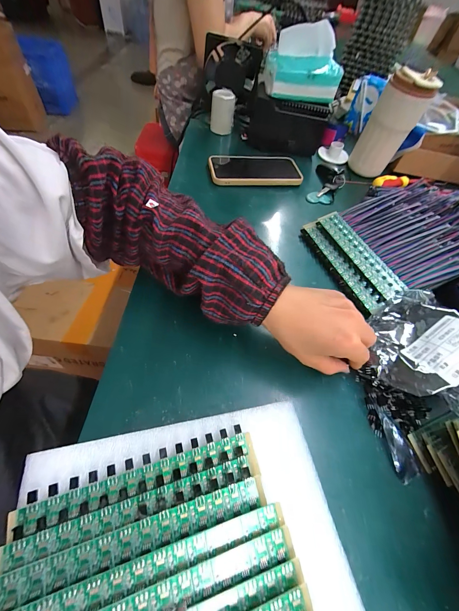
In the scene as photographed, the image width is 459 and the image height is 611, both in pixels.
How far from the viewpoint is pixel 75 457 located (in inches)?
7.41

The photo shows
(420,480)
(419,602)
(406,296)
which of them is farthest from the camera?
(406,296)

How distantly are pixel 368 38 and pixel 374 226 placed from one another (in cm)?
72.3

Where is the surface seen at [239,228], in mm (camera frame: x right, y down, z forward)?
(9, -71, 235)

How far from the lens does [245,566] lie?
0.16 metres

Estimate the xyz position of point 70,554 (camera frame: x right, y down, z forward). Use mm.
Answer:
(-95, 149, 152)

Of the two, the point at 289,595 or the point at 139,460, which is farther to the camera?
the point at 139,460

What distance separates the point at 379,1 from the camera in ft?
2.14

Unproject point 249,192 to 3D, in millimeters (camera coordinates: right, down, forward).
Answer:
(36, -206, 464)

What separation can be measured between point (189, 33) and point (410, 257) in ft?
3.34

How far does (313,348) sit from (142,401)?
0.16m

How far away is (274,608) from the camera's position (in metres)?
0.14

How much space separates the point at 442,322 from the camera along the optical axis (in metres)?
0.26

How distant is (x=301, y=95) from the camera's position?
46.1cm

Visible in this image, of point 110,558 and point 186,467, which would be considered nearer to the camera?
point 110,558

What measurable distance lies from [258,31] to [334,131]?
58.5cm

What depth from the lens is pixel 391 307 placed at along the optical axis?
30.9cm

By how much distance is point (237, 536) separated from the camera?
6.49 inches

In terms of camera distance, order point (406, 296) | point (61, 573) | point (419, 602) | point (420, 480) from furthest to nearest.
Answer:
point (406, 296) > point (420, 480) > point (419, 602) > point (61, 573)

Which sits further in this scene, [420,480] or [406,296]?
[406,296]

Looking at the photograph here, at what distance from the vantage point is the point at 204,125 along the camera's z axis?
1.862 feet

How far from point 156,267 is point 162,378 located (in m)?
0.12

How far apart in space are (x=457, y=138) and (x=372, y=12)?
1.559 ft
